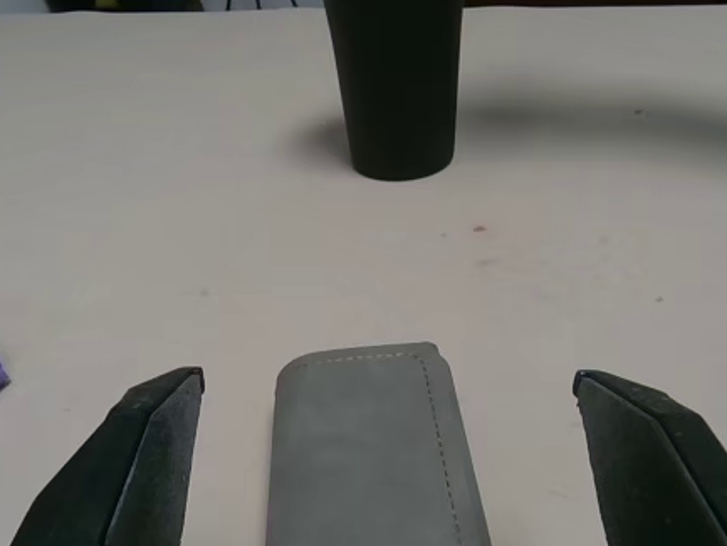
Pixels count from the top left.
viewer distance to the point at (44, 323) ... 0.295 m
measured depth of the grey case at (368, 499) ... 0.170 m
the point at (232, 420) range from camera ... 0.233 m
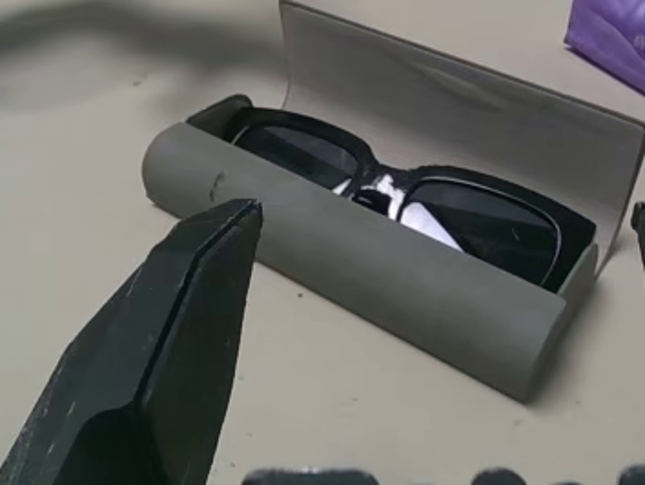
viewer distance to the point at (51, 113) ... 0.310 m
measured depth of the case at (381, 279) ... 0.218 m
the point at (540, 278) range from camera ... 0.211 m
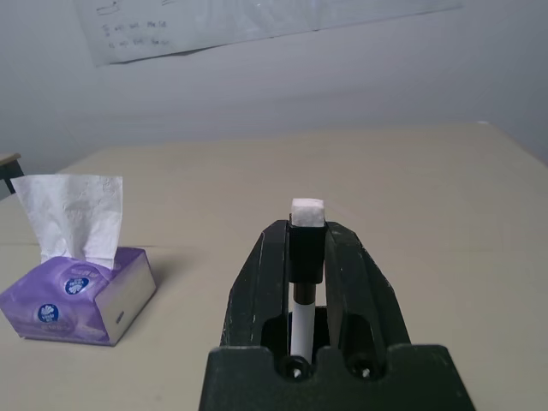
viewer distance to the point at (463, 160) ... 0.703 m
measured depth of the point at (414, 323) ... 0.330 m
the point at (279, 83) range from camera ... 1.328 m
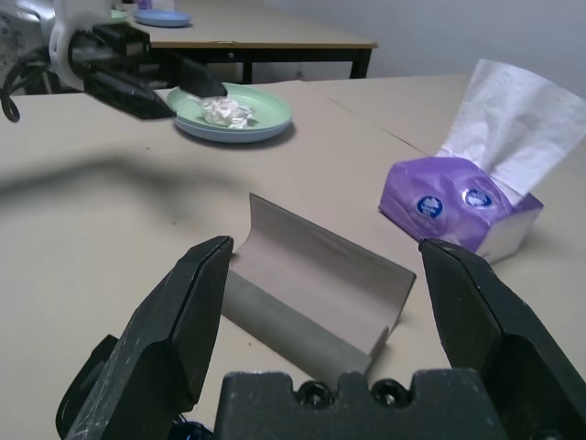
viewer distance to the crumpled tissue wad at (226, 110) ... 0.514 m
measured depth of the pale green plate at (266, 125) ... 0.543 m
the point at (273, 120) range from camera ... 0.560 m
